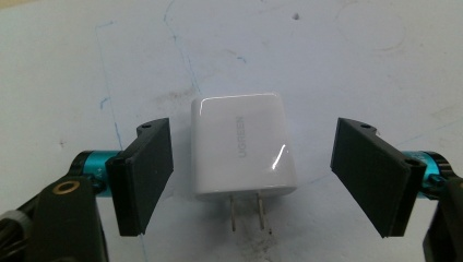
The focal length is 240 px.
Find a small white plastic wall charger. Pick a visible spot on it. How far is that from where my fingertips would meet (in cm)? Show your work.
Where the fingertips would meet: pixel (252, 135), depth ≈ 11.2 cm
Small white plastic wall charger: pixel (241, 156), depth ≈ 10.4 cm
Ahead = object depth − fingertip depth = 10.4 − 11.2 = -0.8 cm
Right of the fingertips ≈ -0.5 cm
Down from the fingertips ≈ 0.9 cm
Total distance = √(ahead² + right² + down²) = √((-0.8)² + (-0.5)² + 0.9²) = 1.3 cm
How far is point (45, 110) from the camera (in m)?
0.147
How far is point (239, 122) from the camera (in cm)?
11.1
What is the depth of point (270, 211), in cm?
12.2
